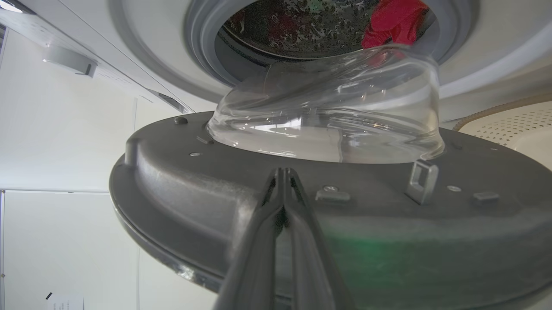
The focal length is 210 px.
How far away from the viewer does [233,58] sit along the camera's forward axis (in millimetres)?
306

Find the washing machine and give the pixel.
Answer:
(129,56)

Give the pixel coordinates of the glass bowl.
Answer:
[327, 107]
